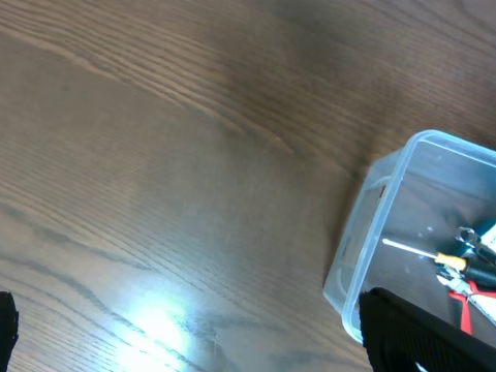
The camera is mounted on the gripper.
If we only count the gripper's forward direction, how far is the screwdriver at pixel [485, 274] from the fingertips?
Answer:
About 181 millimeters
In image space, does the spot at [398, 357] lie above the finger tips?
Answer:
No
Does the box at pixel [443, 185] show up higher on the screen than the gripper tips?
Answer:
Yes
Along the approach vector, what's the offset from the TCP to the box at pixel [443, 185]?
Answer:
About 255 millimeters
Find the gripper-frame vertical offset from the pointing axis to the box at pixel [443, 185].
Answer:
Down 86 millimeters
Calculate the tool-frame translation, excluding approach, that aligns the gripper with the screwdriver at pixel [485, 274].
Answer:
Right 276 millimeters and down 145 millimeters
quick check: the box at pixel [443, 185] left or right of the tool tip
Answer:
Right
